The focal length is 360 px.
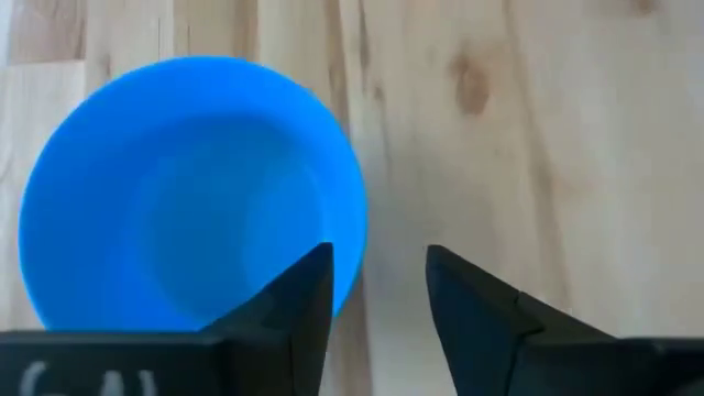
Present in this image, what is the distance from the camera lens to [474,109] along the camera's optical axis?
0.190 metres

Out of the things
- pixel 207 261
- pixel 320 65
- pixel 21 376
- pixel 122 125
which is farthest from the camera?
pixel 320 65

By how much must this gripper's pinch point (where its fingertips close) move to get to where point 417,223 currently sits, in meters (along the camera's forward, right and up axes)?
(0.070, 0.021, 0.008)

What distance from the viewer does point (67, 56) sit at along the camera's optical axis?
7.13 inches

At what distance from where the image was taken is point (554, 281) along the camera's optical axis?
0.179m

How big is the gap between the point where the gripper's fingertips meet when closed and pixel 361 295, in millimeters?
69

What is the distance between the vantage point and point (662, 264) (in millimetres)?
183

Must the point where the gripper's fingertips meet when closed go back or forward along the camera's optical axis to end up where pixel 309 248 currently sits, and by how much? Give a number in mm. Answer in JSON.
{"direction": "forward", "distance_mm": 61}

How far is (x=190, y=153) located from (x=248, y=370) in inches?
6.00

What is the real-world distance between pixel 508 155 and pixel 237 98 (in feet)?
0.452

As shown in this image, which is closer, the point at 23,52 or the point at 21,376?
the point at 21,376

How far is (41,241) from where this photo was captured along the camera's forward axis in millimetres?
128

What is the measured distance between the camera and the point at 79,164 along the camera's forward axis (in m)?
0.140

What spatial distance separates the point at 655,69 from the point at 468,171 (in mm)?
126

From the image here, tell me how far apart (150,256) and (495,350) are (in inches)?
6.09

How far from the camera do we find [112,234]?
0.155 meters

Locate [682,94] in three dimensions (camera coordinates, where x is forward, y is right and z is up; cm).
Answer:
(19.8, 18.4, 6.0)

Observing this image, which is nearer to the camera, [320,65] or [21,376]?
[21,376]

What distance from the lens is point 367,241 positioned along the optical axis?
0.580 feet

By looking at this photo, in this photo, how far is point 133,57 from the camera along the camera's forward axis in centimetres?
18.3

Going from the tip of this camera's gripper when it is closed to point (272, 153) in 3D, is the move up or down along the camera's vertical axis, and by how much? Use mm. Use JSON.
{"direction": "up", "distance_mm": 42}

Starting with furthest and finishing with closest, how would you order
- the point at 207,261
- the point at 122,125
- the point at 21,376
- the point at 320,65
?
the point at 320,65 > the point at 207,261 > the point at 122,125 > the point at 21,376

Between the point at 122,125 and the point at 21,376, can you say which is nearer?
the point at 21,376

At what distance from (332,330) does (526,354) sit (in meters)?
0.124

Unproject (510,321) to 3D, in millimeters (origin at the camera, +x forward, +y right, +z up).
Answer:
(63, 28, -21)

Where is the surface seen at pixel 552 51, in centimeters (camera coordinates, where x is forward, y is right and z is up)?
(19.7, 11.1, 8.4)

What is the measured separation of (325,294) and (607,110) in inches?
7.75
